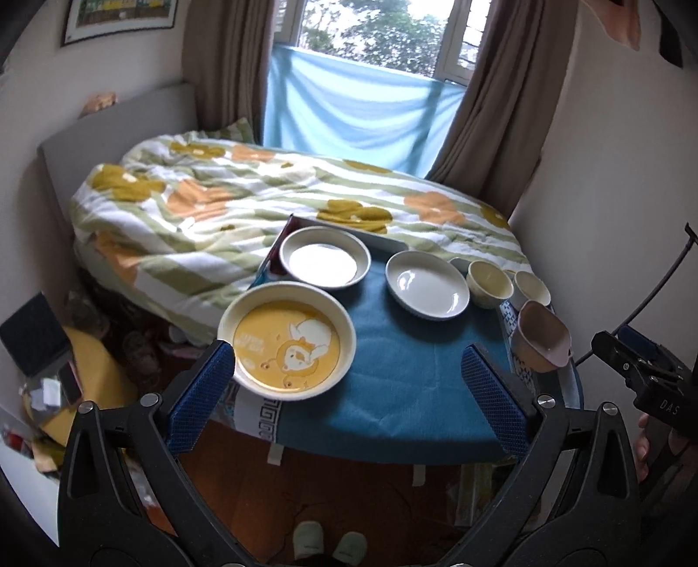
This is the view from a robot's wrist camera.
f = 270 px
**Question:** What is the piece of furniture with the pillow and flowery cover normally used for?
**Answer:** It is used for sleeping or resting on.

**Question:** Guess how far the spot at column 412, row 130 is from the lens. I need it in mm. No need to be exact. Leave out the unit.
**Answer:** 1467

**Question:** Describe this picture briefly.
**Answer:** A gripper is held in front of a blue-covered table with several dishes on it, in a bedroom with a bed and a window behind.

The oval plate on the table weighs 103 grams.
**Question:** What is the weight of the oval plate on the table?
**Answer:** The oval plate weighs 103 grams.

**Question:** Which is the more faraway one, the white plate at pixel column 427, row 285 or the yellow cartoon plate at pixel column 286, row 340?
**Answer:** white plate

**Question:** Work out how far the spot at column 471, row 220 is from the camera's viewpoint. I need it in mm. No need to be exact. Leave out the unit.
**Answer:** 1158

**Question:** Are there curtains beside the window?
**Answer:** Yes, there are.

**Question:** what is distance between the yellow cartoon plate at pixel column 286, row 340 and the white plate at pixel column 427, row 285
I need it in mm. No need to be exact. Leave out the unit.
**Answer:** 303

